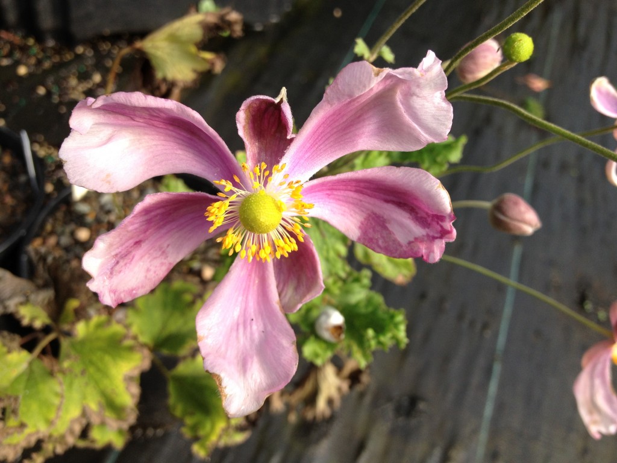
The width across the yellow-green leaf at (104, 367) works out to 2.7 centimetres.
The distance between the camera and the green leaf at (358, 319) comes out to 16.7 centimetres.
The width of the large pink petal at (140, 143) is 1.6 centimetres.
